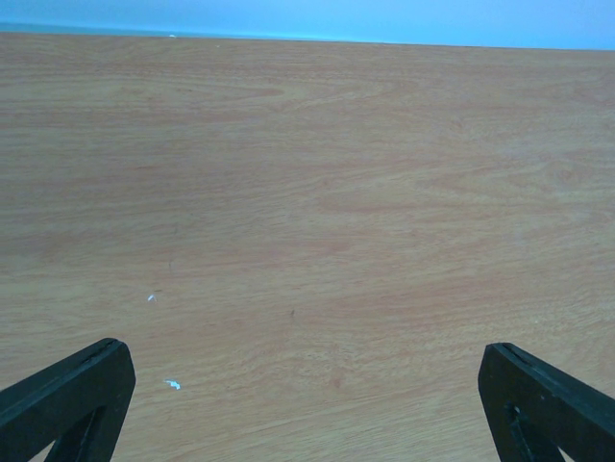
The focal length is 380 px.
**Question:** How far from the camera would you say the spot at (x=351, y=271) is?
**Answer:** 29.9cm.

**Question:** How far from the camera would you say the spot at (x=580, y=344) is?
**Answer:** 31.5cm.

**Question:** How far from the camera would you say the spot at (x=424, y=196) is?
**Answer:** 34.1cm.

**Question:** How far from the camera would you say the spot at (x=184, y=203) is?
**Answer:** 29.3cm.

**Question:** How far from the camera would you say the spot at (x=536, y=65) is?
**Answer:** 44.9cm.

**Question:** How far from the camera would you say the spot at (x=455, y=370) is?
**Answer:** 28.5cm.

